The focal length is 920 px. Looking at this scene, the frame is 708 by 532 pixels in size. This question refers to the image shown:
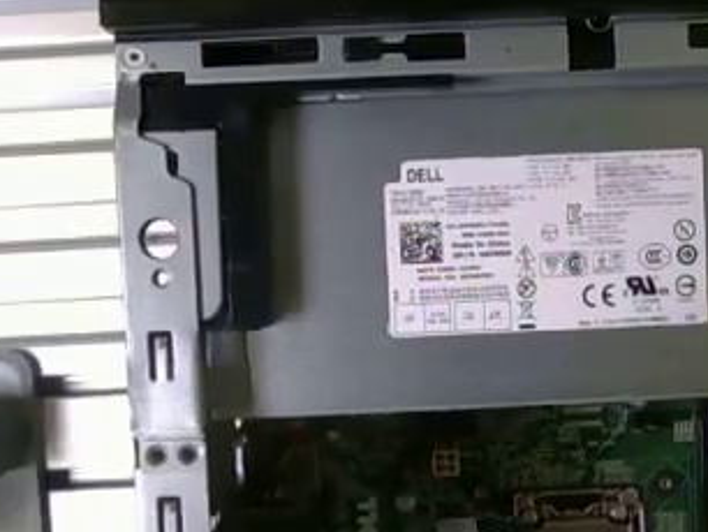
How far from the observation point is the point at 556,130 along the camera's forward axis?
0.220 meters

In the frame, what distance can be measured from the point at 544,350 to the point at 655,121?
0.062 m

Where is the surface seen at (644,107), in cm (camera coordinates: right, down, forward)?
(7.0, -3.8, 21.9)

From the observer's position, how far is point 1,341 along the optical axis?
15.20 inches

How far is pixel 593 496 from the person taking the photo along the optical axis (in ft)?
1.178

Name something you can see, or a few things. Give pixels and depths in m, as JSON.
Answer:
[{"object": "power-supply box", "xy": [524, 250], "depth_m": 0.221}]

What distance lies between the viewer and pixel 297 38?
21.3 cm

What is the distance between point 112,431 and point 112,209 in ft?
0.302

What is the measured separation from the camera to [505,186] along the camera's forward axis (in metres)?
0.221

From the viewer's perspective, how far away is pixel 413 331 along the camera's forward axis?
22.2 cm

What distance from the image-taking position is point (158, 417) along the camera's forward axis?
0.211 m

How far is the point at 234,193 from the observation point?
0.213 metres

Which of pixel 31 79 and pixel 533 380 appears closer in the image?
pixel 533 380

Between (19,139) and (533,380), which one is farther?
(19,139)

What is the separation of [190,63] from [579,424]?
224 mm

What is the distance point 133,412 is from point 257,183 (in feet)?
0.198

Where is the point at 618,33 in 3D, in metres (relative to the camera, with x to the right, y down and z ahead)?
(0.061, -0.053, 0.209)
